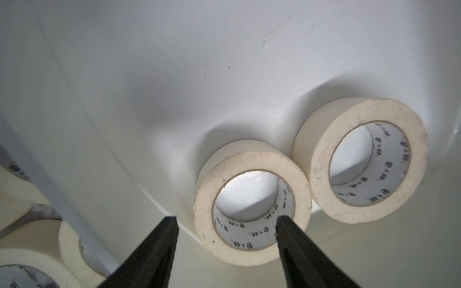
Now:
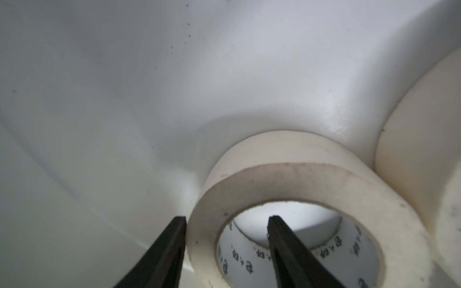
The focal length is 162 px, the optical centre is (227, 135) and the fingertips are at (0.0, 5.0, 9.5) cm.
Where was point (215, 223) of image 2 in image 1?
[216, 187]
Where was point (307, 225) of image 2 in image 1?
[260, 199]
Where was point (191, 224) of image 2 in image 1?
[201, 189]
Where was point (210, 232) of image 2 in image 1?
[213, 191]
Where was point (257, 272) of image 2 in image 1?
[230, 231]
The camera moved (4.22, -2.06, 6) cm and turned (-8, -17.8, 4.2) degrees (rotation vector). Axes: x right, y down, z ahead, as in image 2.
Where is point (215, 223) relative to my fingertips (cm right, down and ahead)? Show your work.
Same point in image 1: (216, 187)
Lens distortion: small
With the camera's turn undone = (216, 187) rotated by (8, 17.8, -4.2) degrees = (270, 163)
Shift in y = 163 - 223 = -60 px
Pixels from centre = 163 - 135 = 28 px
Depth = (focal length * move down - pixels from centre * move ahead) / shift = (162 * (-2.06) - 28 * 6) / (-60) = (-333.72 - 168) / (-60) = -501.72 / (-60) = 8.4 cm
Right of the camera ~ -0.6 cm
Down from the camera ~ 4.3 cm
Offset = (right, down, depth) - fingertips = (-0.6, 4.3, 8.4) - (0.0, 5.0, 9.5) = (-0.6, -0.7, -1.1) cm
Would the fingertips close on that exact spot? maybe
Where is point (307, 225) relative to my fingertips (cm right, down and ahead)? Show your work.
Same point in image 1: (260, 199)
Lens distortion: small
With the camera's turn undone = (260, 199) rotated by (8, 17.8, -4.2) degrees = (319, 175)
Shift in y = 175 - 225 = -50 px
Pixels from centre = 175 - 135 = 40 px
Depth = (focal length * move down - pixels from centre * move ahead) / shift = (162 * (-2.06) - 40 * 6) / (-50) = (-333.72 - 240) / (-50) = -573.72 / (-50) = 11.5 cm
Right of the camera ~ 5.8 cm
Down from the camera ~ 6.0 cm
Offset = (right, down, depth) - fingertips = (5.8, 6.0, 11.5) - (0.0, 5.0, 9.5) = (5.8, 1.0, 2.0) cm
Would the fingertips close on that exact spot? no
